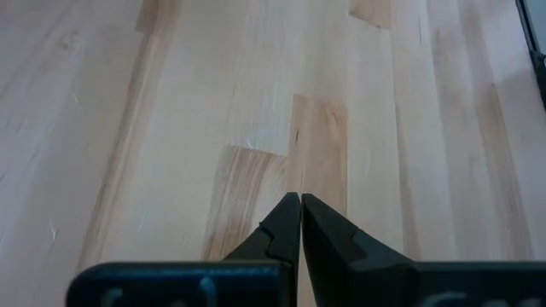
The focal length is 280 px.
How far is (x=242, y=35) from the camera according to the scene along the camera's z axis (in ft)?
0.663

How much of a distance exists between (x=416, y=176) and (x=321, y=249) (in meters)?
0.165

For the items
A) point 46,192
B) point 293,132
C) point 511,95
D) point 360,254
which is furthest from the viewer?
point 511,95

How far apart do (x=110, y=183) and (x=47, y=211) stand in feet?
0.098

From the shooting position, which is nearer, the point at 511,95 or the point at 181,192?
the point at 181,192

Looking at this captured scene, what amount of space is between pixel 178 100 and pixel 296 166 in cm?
8.6

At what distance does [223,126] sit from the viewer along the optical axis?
17.5 cm

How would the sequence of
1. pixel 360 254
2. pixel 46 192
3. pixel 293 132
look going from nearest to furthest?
pixel 360 254, pixel 46 192, pixel 293 132

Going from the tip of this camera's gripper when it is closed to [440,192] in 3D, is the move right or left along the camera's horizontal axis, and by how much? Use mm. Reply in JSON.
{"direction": "right", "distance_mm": 117}

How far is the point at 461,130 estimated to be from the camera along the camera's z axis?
9.47 inches

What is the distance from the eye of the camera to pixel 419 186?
0.679 ft

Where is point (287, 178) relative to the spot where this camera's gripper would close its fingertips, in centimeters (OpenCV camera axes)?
(-0.3, -0.5, 6.7)

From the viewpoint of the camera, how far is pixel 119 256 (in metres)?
0.138

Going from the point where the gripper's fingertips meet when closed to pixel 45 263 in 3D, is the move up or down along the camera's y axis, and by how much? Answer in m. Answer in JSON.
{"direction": "down", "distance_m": 0.031}

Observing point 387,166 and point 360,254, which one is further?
point 387,166

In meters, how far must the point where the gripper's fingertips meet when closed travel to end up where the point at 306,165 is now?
0.076

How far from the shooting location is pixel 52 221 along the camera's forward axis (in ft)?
0.439

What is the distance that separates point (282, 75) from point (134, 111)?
10.2 centimetres

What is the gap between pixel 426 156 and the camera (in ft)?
0.716

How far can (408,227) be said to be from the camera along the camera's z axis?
193mm

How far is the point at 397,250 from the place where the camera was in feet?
0.606

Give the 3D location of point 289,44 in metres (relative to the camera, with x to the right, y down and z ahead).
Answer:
(0.011, -0.086, 0.212)

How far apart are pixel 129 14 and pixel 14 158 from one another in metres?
0.110

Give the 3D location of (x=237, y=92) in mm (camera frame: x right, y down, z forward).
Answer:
(-25, -43, 185)

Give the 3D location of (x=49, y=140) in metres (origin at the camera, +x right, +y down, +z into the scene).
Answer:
(-0.119, -0.008, 0.144)

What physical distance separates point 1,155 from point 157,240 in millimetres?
87
